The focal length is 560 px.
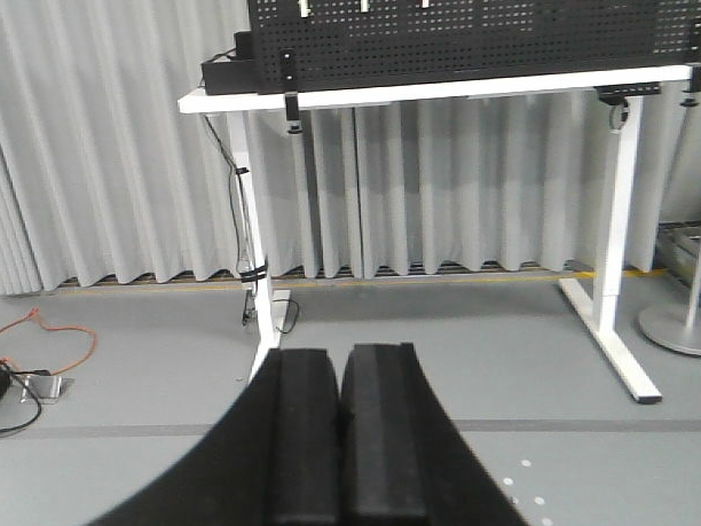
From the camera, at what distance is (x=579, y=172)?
80.52 inches

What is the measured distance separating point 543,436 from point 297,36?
1.097 meters

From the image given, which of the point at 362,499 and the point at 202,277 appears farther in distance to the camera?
the point at 202,277

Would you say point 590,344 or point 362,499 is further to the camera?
point 590,344

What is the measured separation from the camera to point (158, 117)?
6.514ft

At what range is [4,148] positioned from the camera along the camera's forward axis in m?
1.968

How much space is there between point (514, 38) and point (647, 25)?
0.271 meters

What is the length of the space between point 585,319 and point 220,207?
4.381 ft

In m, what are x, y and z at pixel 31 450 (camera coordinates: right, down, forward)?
(-0.810, 0.477, 1.446)

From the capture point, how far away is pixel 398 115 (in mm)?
1911

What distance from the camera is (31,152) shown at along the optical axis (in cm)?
203.4

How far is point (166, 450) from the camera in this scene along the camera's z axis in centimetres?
141.3

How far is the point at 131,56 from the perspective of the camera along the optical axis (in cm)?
191.0

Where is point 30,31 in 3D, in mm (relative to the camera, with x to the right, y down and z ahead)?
(-1073, -777, 1853)

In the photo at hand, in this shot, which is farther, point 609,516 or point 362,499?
point 609,516

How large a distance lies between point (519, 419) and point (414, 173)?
0.940 meters

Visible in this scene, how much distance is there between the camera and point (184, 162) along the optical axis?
204.2 cm

